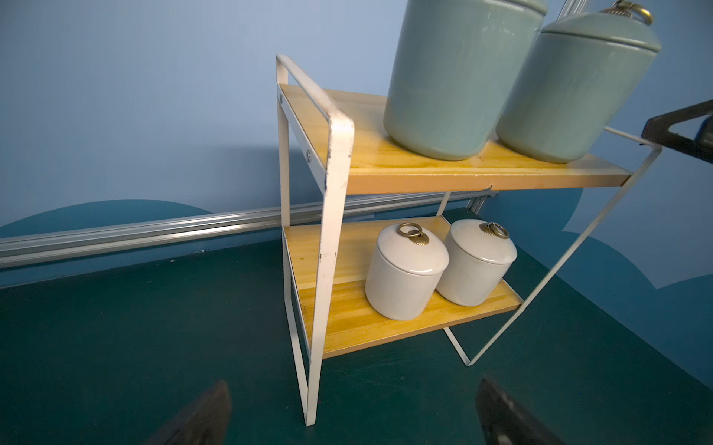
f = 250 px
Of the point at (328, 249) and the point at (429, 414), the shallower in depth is the point at (328, 249).
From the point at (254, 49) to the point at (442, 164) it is 378 mm.
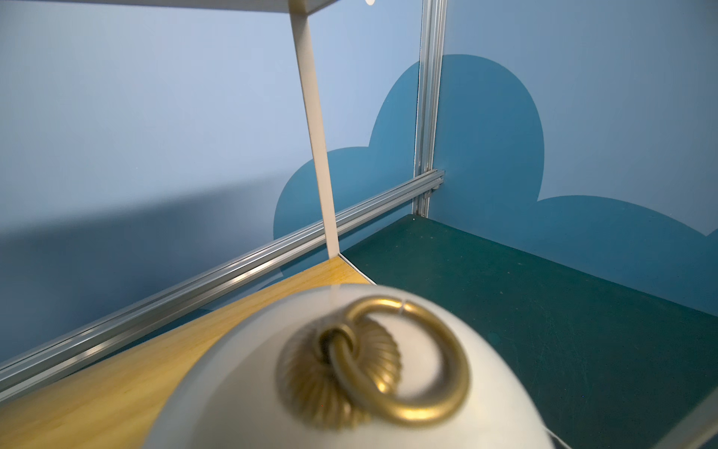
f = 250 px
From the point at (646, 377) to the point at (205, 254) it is 558 mm.
